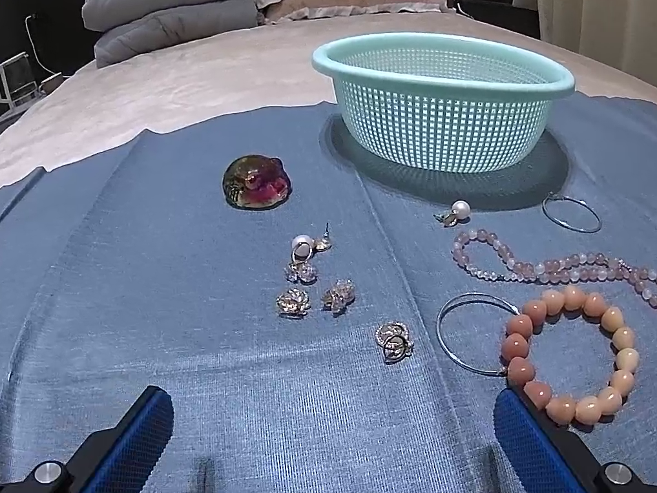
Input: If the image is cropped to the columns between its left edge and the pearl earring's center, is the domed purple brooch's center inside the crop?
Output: yes
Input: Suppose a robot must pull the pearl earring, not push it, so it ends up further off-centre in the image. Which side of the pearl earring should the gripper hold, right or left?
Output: right
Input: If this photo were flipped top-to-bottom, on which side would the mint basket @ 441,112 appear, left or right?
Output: right
